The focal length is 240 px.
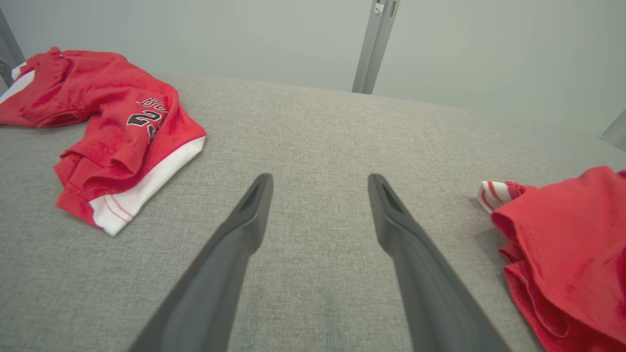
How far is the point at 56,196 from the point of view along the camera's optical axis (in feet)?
0.59

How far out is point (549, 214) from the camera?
0.592ft

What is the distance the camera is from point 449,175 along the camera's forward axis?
25.9 cm

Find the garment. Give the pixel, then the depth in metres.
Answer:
[572,235], 0.175 metres

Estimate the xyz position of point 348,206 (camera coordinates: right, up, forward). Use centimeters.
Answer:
(3.1, -3.3, 20.9)

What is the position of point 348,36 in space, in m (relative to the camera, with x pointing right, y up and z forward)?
(0.097, 0.362, 0.649)

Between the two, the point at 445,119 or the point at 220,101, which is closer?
the point at 220,101

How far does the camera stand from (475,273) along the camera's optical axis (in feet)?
0.59

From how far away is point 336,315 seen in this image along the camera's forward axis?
150 millimetres

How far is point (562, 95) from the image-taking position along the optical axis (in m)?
0.78

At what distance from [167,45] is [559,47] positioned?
114.6cm

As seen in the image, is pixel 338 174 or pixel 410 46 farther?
pixel 410 46

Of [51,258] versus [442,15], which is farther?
[442,15]

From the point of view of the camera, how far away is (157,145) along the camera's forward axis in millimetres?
210

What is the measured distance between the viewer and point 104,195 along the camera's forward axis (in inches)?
6.75

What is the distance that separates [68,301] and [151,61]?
0.73 m

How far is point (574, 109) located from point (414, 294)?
3.949 feet

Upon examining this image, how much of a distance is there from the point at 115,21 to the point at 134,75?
0.52 meters
